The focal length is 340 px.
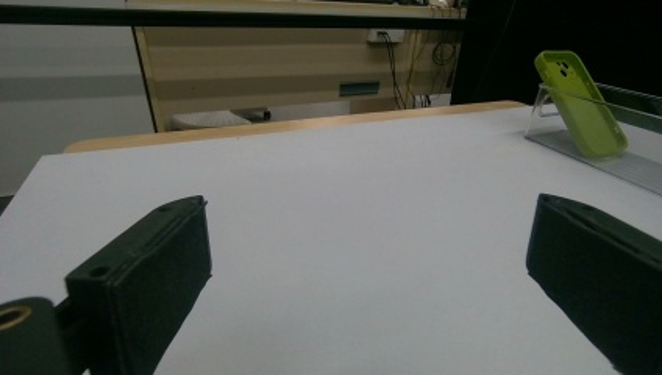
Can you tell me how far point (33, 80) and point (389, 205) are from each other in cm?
135.4

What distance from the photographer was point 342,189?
324 millimetres

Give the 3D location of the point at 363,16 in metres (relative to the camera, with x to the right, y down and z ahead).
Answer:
(0.106, -0.577, 1.140)

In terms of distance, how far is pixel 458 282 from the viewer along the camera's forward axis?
0.737ft

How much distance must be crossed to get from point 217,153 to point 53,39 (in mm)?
1117

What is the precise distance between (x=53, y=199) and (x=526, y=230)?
0.40m

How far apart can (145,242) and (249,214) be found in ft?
0.71

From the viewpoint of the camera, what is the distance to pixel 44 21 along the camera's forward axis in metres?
0.83

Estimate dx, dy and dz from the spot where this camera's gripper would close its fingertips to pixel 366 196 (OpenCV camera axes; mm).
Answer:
(22, 1, 201)

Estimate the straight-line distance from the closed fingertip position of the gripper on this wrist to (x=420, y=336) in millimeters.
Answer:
112

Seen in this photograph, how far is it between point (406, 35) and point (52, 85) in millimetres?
1412

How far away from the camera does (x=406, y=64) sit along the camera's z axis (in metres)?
1.66

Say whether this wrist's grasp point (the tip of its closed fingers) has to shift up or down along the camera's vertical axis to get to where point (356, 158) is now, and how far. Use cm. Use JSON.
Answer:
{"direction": "up", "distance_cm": 4.0}

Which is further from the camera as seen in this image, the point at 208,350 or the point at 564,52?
the point at 564,52

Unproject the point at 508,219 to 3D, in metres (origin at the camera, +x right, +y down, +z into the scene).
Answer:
(0.152, 0.028, 0.291)

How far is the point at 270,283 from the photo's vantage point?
0.22 meters

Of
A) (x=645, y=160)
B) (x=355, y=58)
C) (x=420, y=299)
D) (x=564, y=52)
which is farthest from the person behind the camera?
(x=355, y=58)

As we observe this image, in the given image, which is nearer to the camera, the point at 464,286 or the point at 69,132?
the point at 464,286

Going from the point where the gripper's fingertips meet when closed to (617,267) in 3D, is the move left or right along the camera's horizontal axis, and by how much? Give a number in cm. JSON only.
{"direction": "right", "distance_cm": 4.9}

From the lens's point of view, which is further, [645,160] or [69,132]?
[69,132]

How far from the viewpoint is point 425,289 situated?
0.22 meters

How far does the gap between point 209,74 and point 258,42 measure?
9.04 inches

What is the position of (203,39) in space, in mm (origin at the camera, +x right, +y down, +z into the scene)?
(-482, -556, 1270)

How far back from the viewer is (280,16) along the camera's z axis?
1.05 meters

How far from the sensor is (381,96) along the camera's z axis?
5.605 ft

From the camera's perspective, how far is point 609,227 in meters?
0.07

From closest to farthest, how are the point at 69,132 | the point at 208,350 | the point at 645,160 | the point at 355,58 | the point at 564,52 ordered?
the point at 208,350, the point at 645,160, the point at 564,52, the point at 69,132, the point at 355,58
